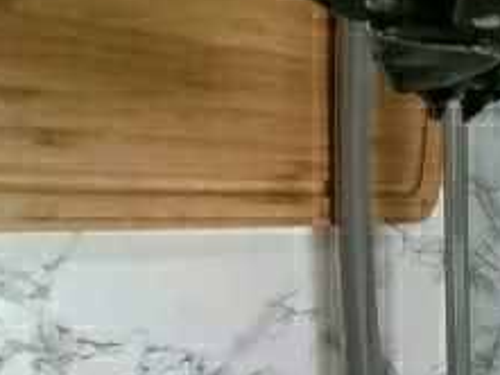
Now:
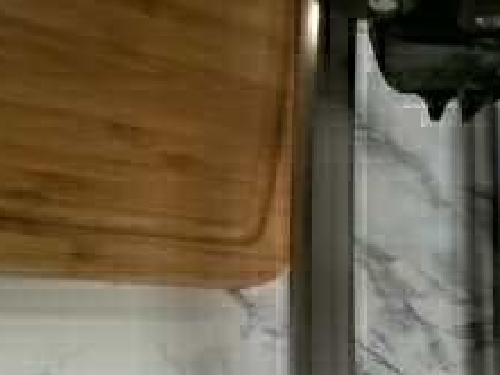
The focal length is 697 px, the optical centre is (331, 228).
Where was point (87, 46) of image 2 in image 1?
[313, 64]
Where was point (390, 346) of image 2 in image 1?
[494, 253]
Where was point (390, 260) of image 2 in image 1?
[494, 191]
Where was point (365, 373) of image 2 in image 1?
[478, 273]
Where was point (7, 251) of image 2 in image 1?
[283, 217]
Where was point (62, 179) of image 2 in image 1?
[307, 164]
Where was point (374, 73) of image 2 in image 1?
hidden
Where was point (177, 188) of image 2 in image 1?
[371, 160]
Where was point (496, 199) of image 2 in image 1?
out of view
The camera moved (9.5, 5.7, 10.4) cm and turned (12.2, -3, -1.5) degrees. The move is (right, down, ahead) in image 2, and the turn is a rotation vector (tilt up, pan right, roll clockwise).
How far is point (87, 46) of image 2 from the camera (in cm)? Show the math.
In image 1: (313, 64)
Lens distortion: small
With the camera's turn undone = (313, 64) rotated by (-12.2, 3, 1.5) degrees = (352, 215)
Shift in x = 352 - 87 = 265 px
Pixels from centre = 352 - 331 = 21 px
Depth = (focal length × move right - pixels from centre × move ahead) / shift = (697 × 9.5 - 21 × 10.4) / 265 = (6621.5 - 218.4) / 265 = 6403.1 / 265 = 24.2 cm
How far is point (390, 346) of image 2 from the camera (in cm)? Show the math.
In image 1: (494, 253)
Lens distortion: small
With the camera's turn undone = (494, 253) rotated by (-12.2, 3, 1.5) degrees = (536, 412)
Shift in x = 536 - 390 = 146 px
Pixels from centre = 536 - 331 = 205 px
Depth = (focal length × move right - pixels from centre × move ahead) / shift = (697 × 9.5 - 205 × 10.4) / 146 = (6621.5 - 2132) / 146 = 4489.5 / 146 = 30.8 cm
